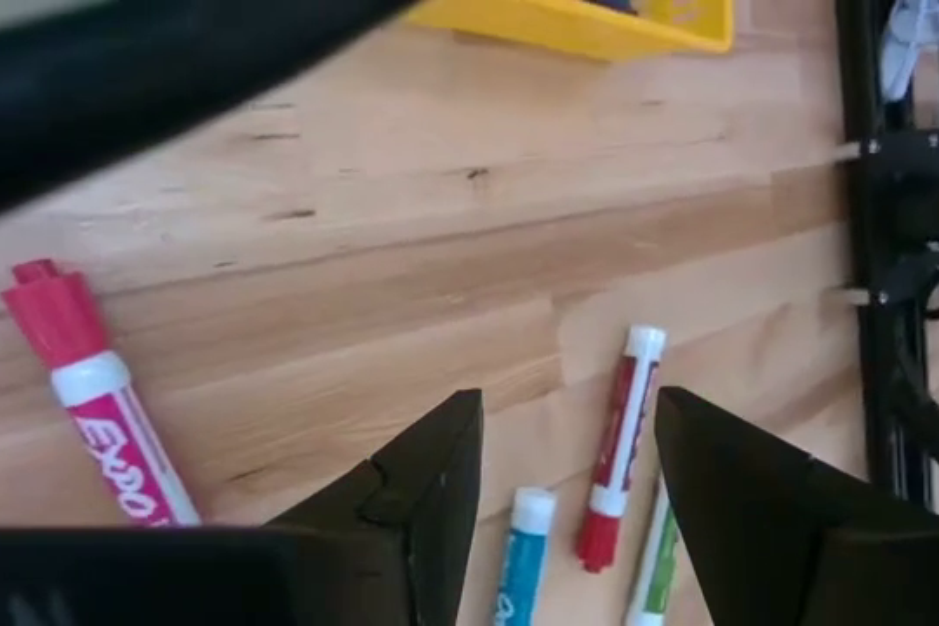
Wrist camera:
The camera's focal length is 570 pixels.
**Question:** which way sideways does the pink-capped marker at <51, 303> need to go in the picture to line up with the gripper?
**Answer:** Right

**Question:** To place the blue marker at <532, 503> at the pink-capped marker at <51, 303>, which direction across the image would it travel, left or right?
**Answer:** Left

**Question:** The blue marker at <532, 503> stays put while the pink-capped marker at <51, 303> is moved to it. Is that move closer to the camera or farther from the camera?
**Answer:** Farther

